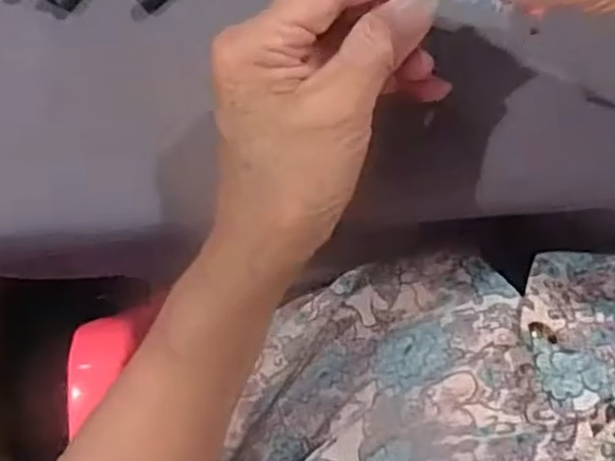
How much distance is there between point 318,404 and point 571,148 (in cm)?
16.7

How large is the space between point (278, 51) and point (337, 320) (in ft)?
0.554

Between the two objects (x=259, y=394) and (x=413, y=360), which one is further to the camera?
(x=259, y=394)

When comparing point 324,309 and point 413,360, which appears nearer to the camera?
point 413,360

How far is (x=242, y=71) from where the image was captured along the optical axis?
245 millimetres

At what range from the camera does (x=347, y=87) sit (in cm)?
24.1

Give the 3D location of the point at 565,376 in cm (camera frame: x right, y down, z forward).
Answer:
(10.1, 5.7, 27.6)

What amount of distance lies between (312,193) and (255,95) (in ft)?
0.135

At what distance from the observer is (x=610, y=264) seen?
34.9 centimetres

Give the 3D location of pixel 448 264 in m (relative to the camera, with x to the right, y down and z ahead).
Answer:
(0.071, 0.017, 0.349)

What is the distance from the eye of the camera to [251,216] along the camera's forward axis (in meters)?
0.248

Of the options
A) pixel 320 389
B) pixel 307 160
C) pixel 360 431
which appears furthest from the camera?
pixel 320 389

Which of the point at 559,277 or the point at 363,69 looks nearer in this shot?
the point at 363,69

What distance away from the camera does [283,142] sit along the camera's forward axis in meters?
0.241

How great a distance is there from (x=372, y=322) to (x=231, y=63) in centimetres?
17.1

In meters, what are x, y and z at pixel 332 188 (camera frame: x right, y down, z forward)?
(0.009, -0.015, 0.245)

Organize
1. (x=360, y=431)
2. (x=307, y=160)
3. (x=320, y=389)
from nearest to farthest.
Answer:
(x=307, y=160) < (x=360, y=431) < (x=320, y=389)

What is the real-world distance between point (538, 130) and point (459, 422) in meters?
0.129

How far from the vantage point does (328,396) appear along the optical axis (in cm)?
33.7

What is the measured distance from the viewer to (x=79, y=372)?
363mm

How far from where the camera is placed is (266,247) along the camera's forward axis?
24.7cm

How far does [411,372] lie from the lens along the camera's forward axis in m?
0.314
